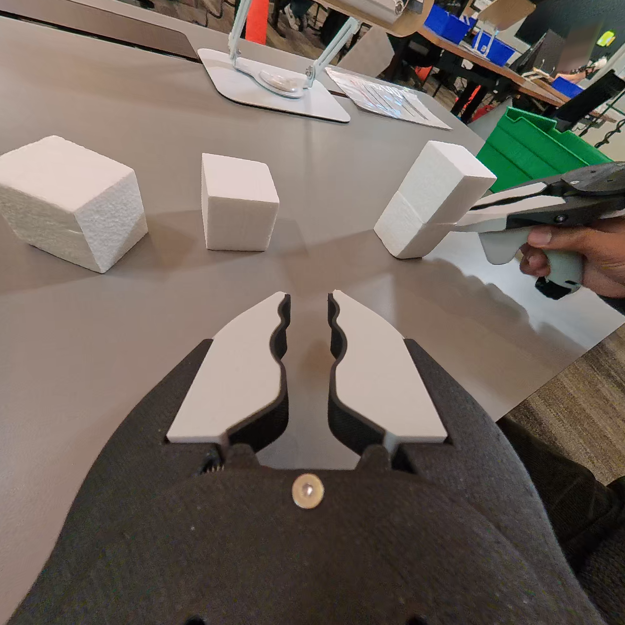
Q: What's the range from the camera to the spot at pixel column 219, row 190?
A: 17.5 cm
Q: What's the range from the camera to the spot at pixel column 117, row 156?
A: 23.1 cm
Q: What's the range from the camera to the grey table located at column 135, row 338?
A: 15.5 cm
Q: What's the range from the camera to the spot at pixel column 2, row 442?
A: 11.4 cm
Q: What's the range from the camera to the spot at pixel column 52, row 337?
A: 14.2 cm
